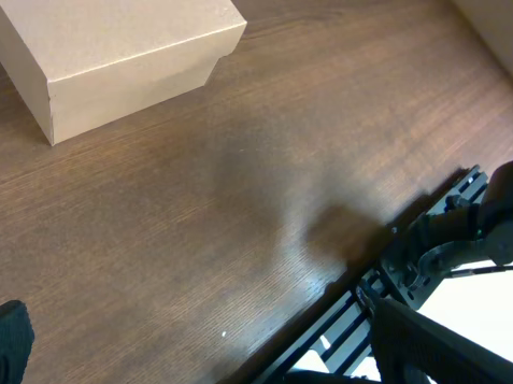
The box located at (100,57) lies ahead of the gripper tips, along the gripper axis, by 0.205 metres.
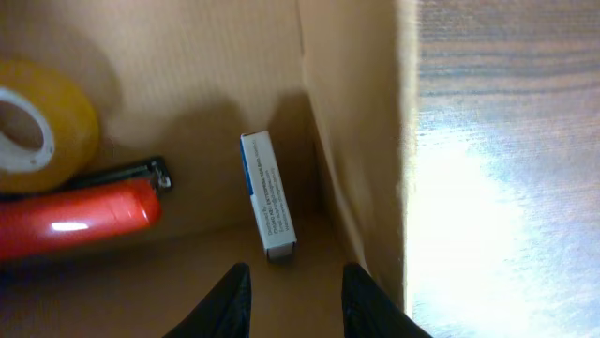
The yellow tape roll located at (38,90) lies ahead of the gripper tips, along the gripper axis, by 0.057 metres.
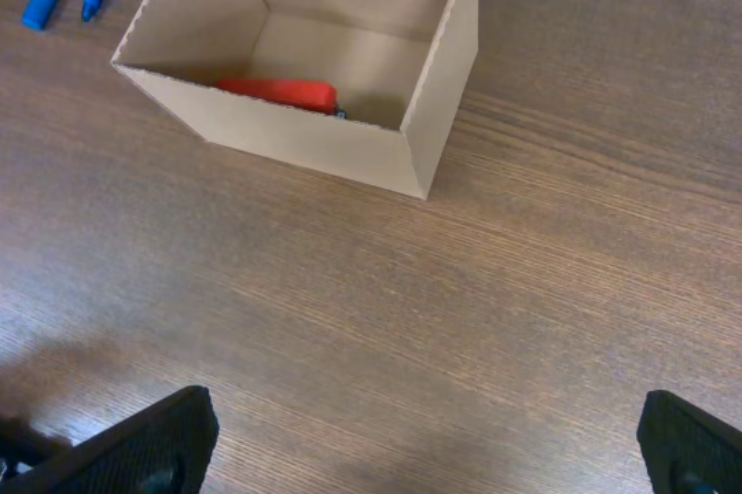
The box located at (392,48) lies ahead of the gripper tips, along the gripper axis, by 0.330 metres.
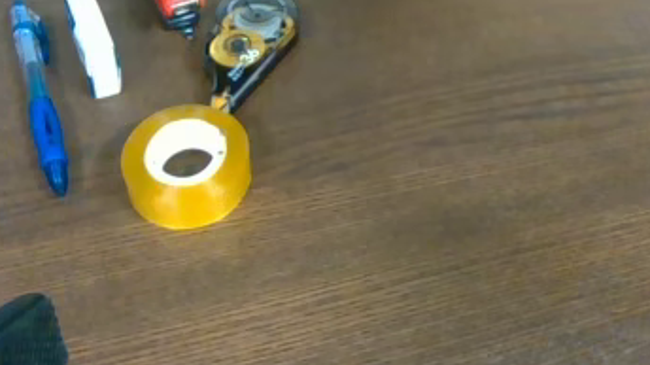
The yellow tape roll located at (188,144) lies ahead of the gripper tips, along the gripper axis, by 0.168 metres.
